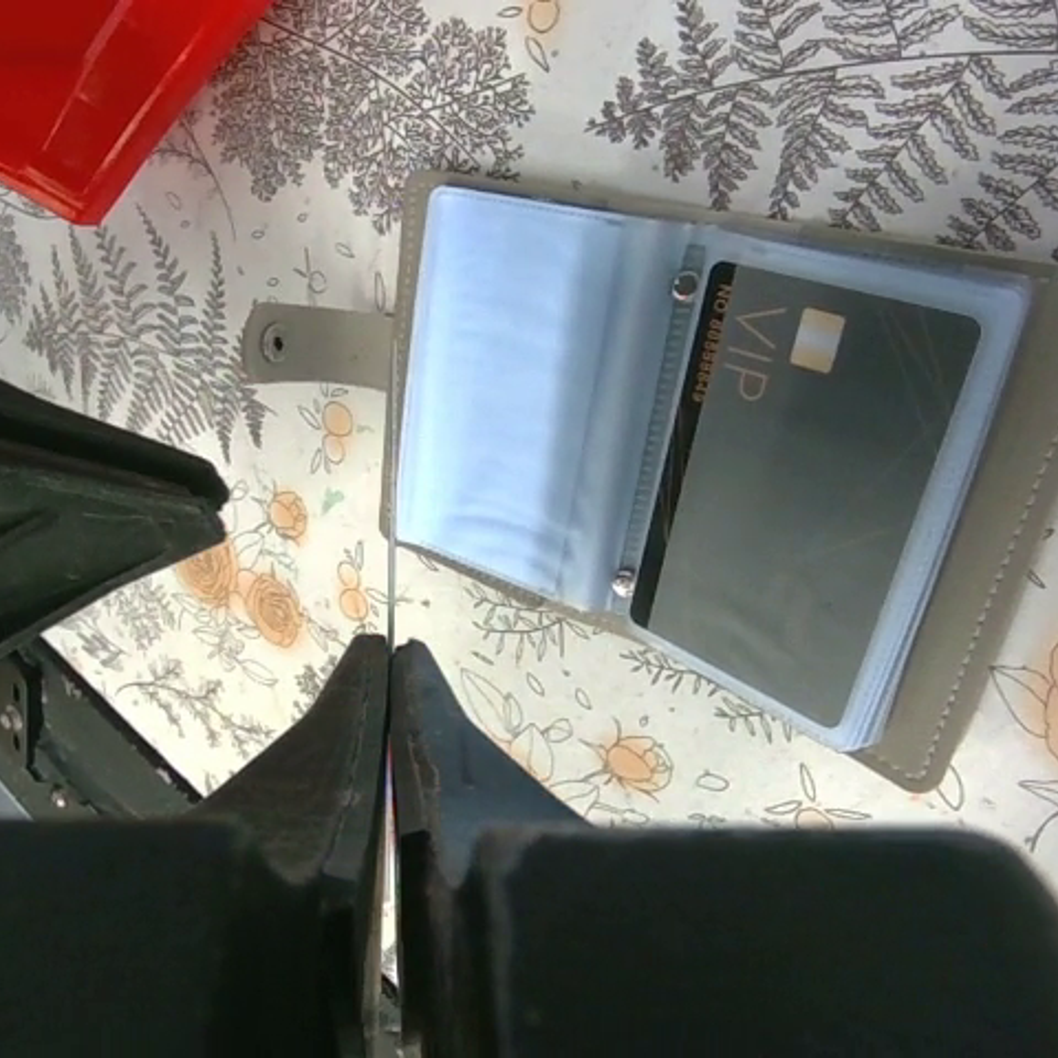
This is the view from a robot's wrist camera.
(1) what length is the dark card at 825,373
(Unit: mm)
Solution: Somewhere around 84 millimeters.
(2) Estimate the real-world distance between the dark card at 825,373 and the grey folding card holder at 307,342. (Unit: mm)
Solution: ~133 millimeters
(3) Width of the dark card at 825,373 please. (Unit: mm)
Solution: 51 millimeters
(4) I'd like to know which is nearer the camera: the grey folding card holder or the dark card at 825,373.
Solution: The dark card is nearer the lens.
